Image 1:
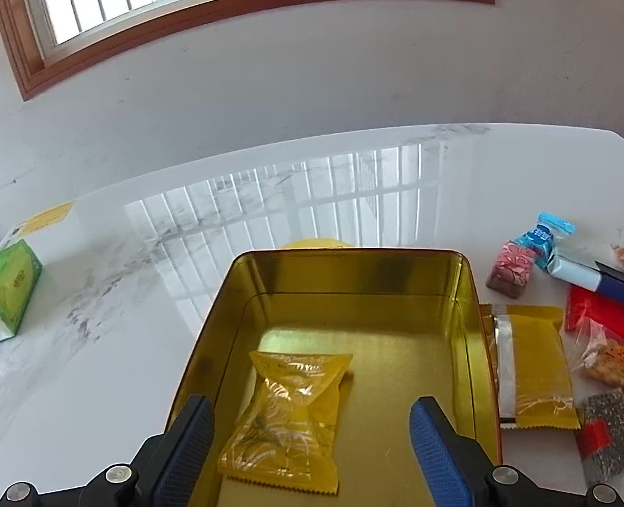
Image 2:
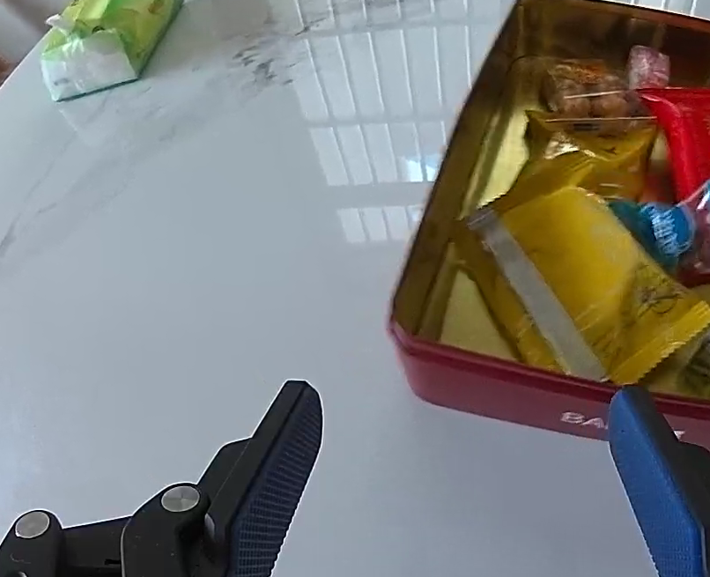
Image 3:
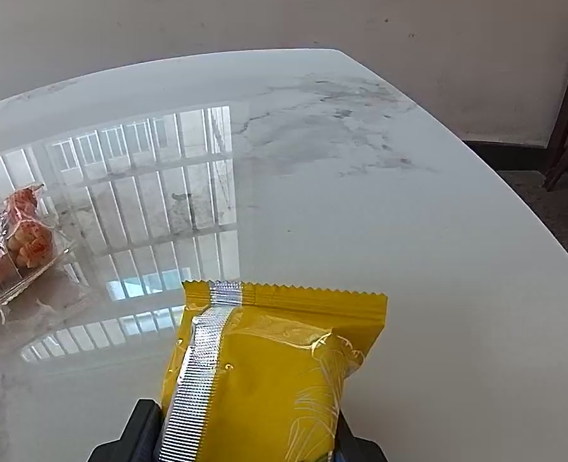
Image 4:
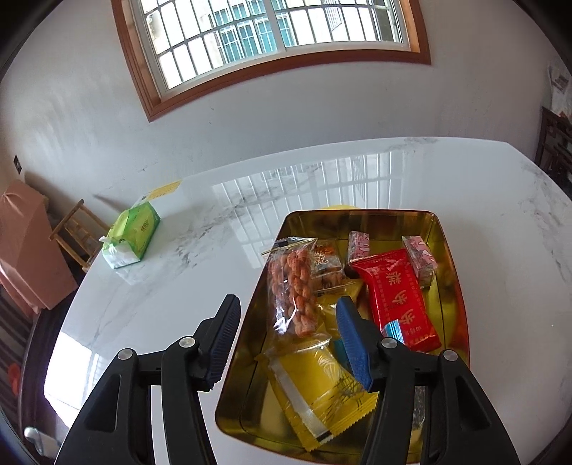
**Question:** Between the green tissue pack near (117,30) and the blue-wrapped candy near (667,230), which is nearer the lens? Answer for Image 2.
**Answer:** The blue-wrapped candy

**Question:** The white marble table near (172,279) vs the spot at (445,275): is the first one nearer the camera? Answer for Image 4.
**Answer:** No

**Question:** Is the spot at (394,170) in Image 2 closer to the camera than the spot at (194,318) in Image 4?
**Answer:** No

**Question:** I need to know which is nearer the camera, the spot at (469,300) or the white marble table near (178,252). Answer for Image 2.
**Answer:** The spot at (469,300)

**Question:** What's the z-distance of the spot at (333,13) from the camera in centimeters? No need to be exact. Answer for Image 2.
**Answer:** 40 cm

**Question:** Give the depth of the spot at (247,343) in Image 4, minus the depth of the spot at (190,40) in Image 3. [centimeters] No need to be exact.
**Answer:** -84 cm

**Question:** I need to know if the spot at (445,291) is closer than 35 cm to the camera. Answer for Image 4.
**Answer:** Yes

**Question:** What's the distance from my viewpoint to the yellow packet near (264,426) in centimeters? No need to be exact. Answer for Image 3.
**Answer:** 9 cm

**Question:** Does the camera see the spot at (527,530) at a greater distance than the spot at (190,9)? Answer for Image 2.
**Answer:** No

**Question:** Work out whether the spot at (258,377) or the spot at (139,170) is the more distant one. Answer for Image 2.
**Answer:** The spot at (139,170)

